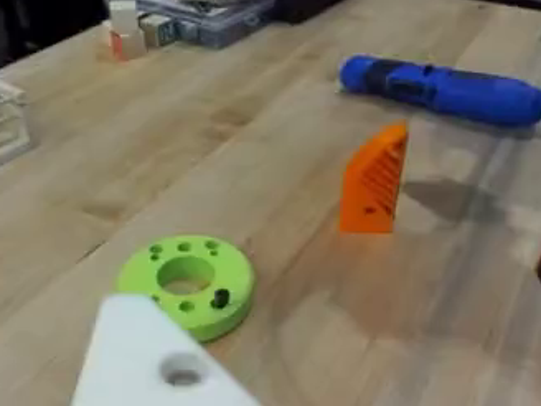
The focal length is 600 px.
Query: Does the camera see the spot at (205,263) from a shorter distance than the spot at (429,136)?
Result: Yes
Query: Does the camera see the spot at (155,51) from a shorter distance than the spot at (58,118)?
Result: No
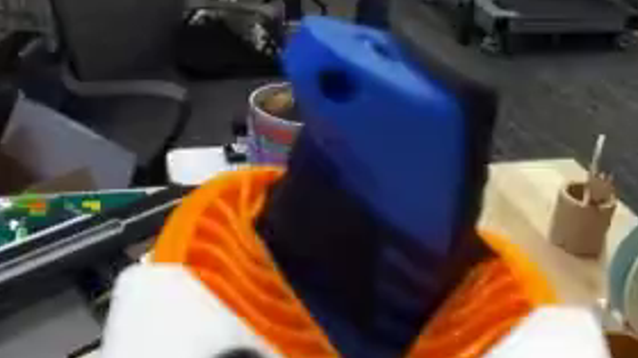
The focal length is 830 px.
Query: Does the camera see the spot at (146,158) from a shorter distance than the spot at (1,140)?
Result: No
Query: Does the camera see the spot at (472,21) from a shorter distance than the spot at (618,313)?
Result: No
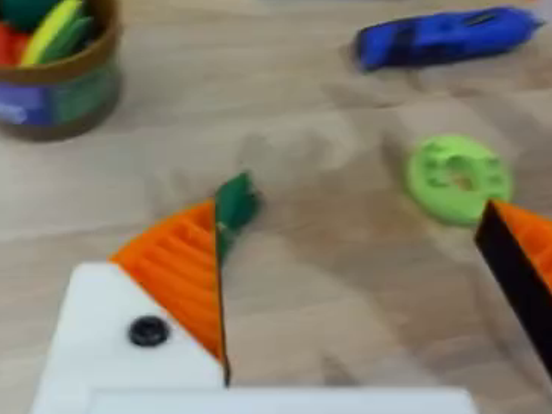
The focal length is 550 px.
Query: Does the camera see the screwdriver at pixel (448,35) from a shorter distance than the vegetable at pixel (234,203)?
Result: No
